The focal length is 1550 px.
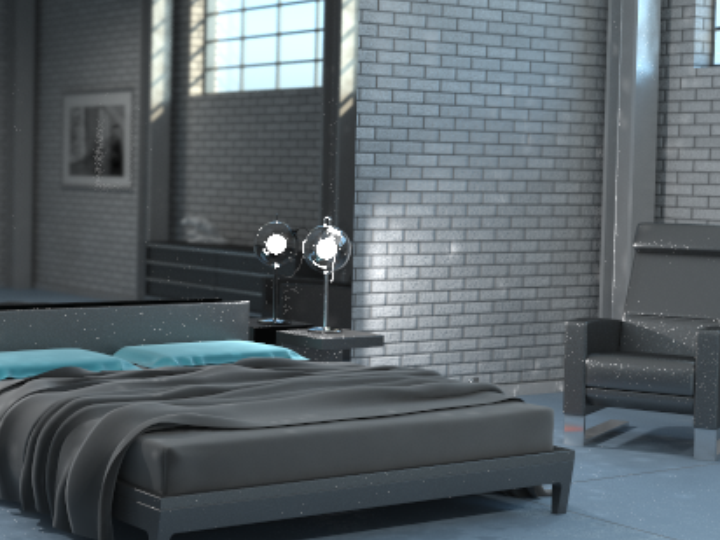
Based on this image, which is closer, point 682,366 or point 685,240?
point 682,366

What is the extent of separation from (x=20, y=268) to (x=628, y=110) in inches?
165

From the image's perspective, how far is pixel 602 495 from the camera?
6.67 m

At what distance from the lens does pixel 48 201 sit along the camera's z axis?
7.32m

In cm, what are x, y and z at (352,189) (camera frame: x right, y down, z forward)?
(-5, -44, 847)

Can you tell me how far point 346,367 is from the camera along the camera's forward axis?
273 inches

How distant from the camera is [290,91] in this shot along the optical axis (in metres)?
8.17

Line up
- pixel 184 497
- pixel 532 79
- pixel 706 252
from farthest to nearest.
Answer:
pixel 532 79
pixel 706 252
pixel 184 497

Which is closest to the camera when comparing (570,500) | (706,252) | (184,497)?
(184,497)

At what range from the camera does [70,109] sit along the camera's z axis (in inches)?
290

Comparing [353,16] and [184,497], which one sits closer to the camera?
[184,497]

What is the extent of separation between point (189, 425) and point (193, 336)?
7.35 ft

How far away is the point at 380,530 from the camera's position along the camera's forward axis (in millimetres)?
5860

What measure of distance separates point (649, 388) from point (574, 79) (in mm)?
2673

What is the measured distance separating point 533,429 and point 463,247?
3143 mm

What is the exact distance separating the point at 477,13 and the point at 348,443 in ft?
13.8

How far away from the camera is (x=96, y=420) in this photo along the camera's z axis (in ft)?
18.1

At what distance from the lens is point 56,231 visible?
24.2 ft

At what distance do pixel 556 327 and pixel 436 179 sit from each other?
1.35 m

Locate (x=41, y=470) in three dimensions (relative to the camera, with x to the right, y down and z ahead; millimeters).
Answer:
(-1161, 733, 5579)

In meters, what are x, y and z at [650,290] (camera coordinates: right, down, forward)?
(1.51, 0.11, 8.29)

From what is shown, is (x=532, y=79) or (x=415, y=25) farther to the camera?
(x=532, y=79)

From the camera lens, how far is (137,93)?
7590mm
